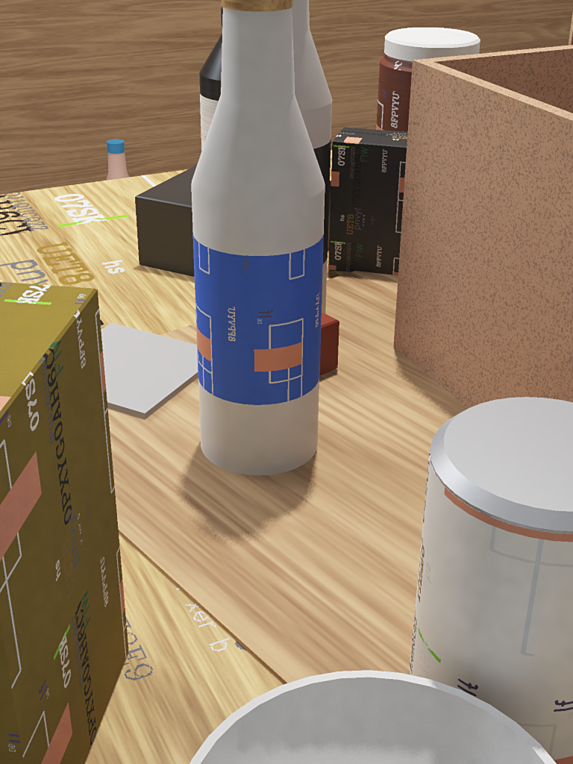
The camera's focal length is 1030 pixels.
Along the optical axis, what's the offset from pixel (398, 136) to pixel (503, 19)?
~263.9cm.
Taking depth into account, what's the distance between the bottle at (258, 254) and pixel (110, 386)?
~16.2cm.
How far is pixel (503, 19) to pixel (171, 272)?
~293.8cm.
